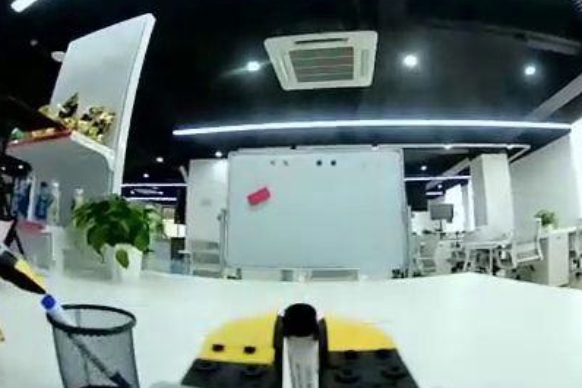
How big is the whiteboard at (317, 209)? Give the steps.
Real span ~ 89.5 cm
Opposite edges: (227, 206), (408, 213)
Span in pixels = sqrt((408 - 227)**2 + (213 - 206)**2) = 181 px
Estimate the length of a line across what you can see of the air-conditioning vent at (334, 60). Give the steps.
Real span ~ 93.8 cm
Opposite edges: (272, 64), (374, 58)
Span in pixels = sqrt((374 - 272)**2 + (64 - 58)**2) = 102 px
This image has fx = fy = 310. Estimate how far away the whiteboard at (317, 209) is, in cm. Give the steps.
Distance = focal length * real span / span in pixels = 310 * 89.5 / 181 = 153.3 cm
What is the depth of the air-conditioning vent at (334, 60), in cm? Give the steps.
Distance = focal length * real span / span in pixels = 310 * 93.8 / 102 = 285.1 cm
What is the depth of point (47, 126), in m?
0.937
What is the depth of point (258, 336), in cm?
8.6
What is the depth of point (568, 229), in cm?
299.9
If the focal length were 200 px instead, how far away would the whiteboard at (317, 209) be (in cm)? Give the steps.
Distance = focal length * real span / span in pixels = 200 * 89.5 / 181 = 98.9 cm
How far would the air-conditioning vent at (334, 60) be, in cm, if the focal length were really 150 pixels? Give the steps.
Distance = focal length * real span / span in pixels = 150 * 93.8 / 102 = 137.9 cm
